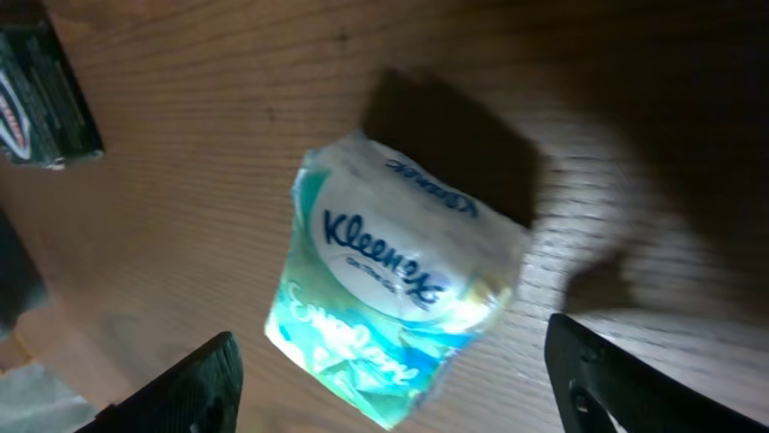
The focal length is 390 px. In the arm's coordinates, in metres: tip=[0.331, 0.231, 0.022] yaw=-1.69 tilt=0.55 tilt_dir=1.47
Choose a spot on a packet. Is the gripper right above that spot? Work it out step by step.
Packet: pixel (399, 278)
Where the gripper would land: (386, 350)
Offset right in the picture: about 0.005 m
Offset up in the picture: about 0.024 m
Picture right, in the arm's axes = (cos(yaw), sin(yaw)) = (cos(-1.69), sin(-1.69)) = (-0.119, -0.993)
Picture up, in the arm's axes = (-sin(yaw), cos(yaw)) = (0.993, -0.119)
Move = offset right * picture right + offset up * picture up = 0.005 * (-0.119, -0.993) + 0.024 * (0.993, -0.119) = (0.023, -0.008) m
Goal = tip + move = (0.331, 0.231) + (0.023, -0.008) = (0.354, 0.223) m
Distance to move = sqrt(0.023^2 + (-0.008)^2) = 0.024 m
Lined up (within 0.02 m)? 0.024 >= 0.02, so no
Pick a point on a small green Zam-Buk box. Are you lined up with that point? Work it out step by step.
Small green Zam-Buk box: pixel (49, 134)
Where the gripper would land: (386, 350)
Offset right in the picture: about -0.188 m
Offset up in the picture: about 0.029 m
Picture right, in the arm's axes = (cos(yaw), sin(yaw)) = (cos(-1.69), sin(-1.69)) = (-0.119, -0.993)
Picture up, in the arm's axes = (-sin(yaw), cos(yaw)) = (0.993, -0.119)
Move = offset right * picture right + offset up * picture up = -0.188 * (-0.119, -0.993) + 0.029 * (0.993, -0.119) = (0.051, 0.183) m
Goal = tip + move = (0.331, 0.231) + (0.051, 0.183) = (0.382, 0.414) m
Distance to move = sqrt(0.051^2 + 0.183^2) = 0.190 m
Lined up (within 0.02 m)? 0.190 >= 0.02, so no
